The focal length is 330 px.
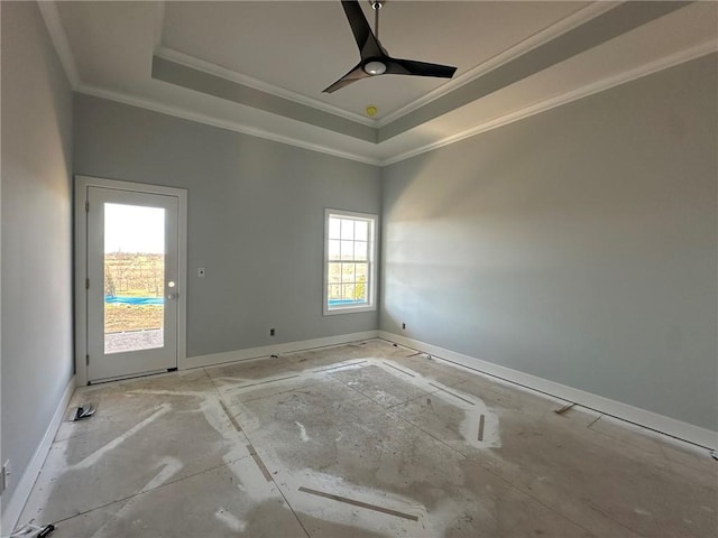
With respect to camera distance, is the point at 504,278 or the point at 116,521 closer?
the point at 116,521

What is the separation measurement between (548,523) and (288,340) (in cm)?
371

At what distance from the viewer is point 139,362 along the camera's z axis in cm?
374

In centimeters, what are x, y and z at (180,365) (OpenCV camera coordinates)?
(-218, 118, 397)

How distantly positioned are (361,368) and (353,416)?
128 cm

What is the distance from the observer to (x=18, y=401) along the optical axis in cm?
180

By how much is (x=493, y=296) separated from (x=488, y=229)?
2.79 feet

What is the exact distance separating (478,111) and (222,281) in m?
3.79

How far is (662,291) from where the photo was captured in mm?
2812

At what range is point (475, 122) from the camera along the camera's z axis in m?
4.08

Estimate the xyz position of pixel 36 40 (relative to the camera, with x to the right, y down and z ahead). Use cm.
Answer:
(-215, -152, 217)

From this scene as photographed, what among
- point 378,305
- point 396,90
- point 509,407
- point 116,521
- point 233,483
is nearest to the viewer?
point 116,521

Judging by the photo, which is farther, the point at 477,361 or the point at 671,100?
the point at 477,361

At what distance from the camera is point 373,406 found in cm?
317

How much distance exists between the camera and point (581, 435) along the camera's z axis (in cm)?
272

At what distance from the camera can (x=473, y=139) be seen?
4.27m

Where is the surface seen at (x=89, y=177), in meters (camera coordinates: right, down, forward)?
(-2.83, -0.96, 3.42)

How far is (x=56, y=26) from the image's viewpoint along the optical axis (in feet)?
8.14

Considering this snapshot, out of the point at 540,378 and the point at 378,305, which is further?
the point at 378,305

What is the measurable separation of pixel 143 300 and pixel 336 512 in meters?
3.20

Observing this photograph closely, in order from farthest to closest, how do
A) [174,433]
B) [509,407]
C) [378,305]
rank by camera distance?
[378,305] → [509,407] → [174,433]

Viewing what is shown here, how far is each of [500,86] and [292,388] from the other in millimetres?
3825

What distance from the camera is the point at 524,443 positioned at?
258 centimetres
